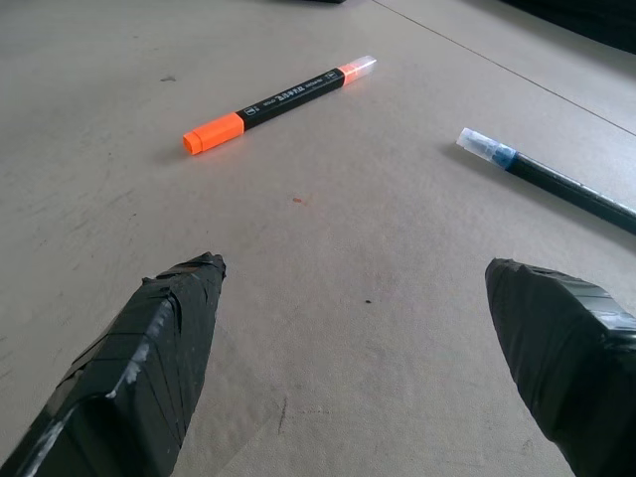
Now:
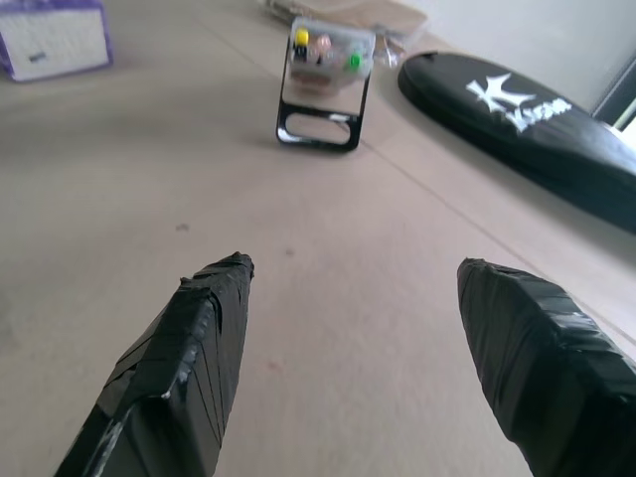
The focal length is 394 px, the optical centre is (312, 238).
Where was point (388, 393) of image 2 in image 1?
[427, 215]
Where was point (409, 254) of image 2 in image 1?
[427, 92]
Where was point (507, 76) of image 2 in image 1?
out of view
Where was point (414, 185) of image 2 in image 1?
[421, 29]
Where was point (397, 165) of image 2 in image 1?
[399, 11]
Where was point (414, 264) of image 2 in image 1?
[434, 100]
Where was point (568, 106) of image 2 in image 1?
out of view
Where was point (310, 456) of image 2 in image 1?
[355, 276]
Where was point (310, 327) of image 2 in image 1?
[332, 163]
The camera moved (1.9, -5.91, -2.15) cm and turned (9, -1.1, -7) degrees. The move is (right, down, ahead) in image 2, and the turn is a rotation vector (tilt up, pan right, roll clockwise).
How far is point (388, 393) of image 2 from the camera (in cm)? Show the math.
Same point in image 1: (427, 215)
Lens distortion: small
Without the rotation = (427, 215) rotated by (-9, 1.1, 7) degrees = (434, 292)
Disparity in y = 292 - 393 = -101 px
Pixels from centre = 292 - 238 = 54 px
Depth = (focal length · move down - pixels from centre · move ahead) / disparity = (394 · (-5.91) - 54 · (-2.15)) / (-101) = (-2328.54 - (-116.1)) / (-101) = -2212.44 / (-101) = 21.9 cm
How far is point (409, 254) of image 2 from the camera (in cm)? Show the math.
Same point in image 1: (427, 92)
Lens distortion: small
Without the rotation = (427, 92) rotated by (-9, 1.1, 7) degrees = (443, 173)
Disparity in y = 173 - 254 = -81 px
Pixels from centre = 173 - 238 = -65 px
Depth = (focal length · move down - pixels from centre · move ahead) / disparity = (394 · (-5.91) - (-65) · (-2.15)) / (-81) = (-2328.54 - 139.75) / (-81) = -2468.29 / (-81) = 30.5 cm
